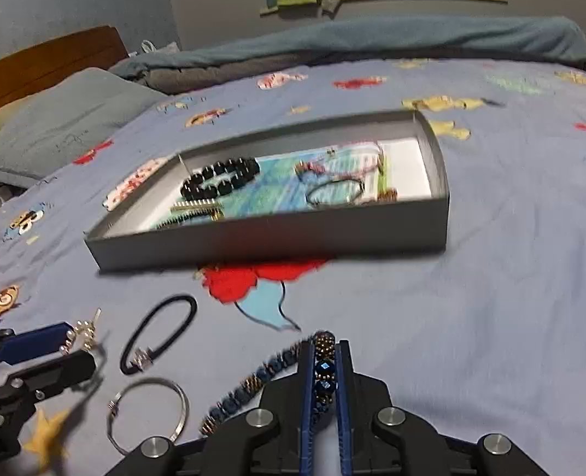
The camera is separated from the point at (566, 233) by 16 centimeters.
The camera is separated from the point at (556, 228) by 17 centimeters.
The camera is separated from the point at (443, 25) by 87 centimeters.
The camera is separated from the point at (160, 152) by 55 centimeters.
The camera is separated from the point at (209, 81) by 111 centimeters.
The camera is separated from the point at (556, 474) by 7 centimeters.
